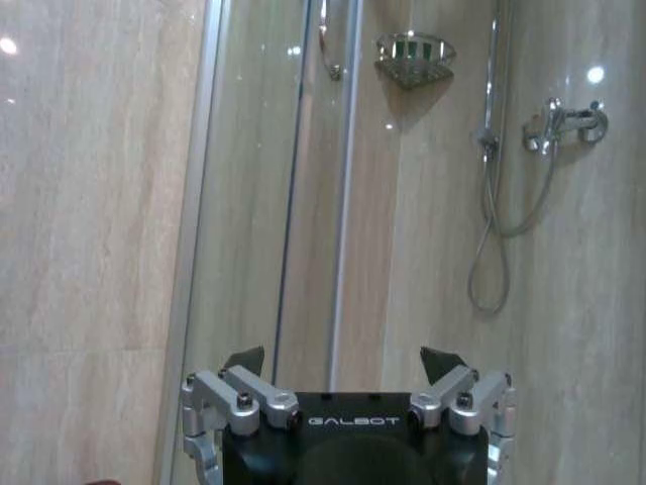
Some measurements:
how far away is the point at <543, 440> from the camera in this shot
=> 91.2cm
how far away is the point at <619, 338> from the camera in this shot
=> 82.5cm
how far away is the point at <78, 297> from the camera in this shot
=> 63.0cm
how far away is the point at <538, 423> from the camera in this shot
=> 92.3cm
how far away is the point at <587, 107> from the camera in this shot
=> 91.4cm
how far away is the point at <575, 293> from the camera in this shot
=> 89.6cm
